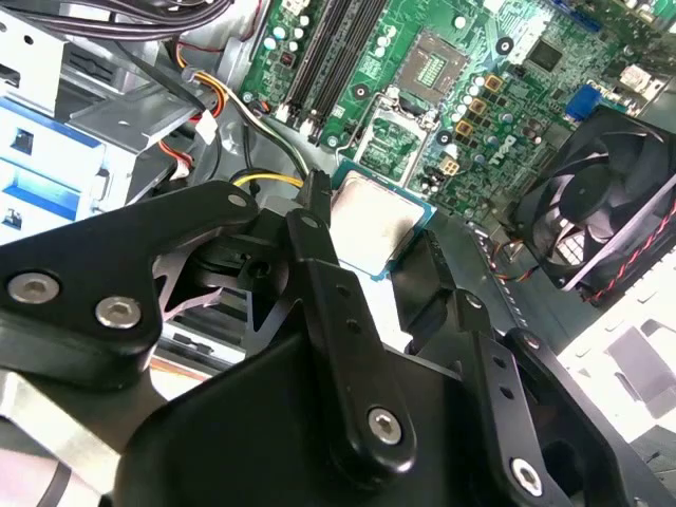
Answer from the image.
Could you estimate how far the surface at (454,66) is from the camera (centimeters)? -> 29.9 cm
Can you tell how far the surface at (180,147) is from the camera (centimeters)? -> 32.6 cm
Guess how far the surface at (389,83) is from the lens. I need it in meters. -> 0.308 m
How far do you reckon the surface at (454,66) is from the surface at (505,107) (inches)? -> 2.0 in
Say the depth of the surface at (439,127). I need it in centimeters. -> 32.4 cm
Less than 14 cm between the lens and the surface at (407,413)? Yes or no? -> yes
